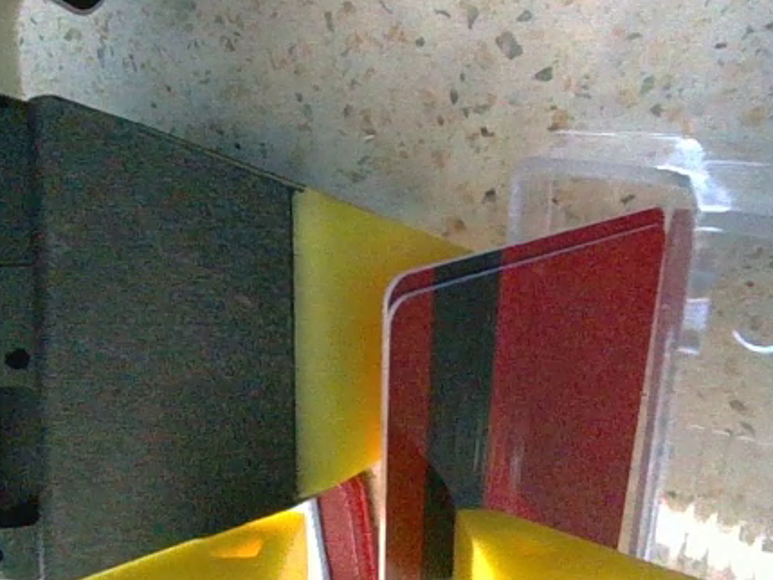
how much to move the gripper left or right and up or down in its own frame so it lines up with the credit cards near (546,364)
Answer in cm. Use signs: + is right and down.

2.2, -2.2

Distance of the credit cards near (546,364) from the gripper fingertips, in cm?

3.2

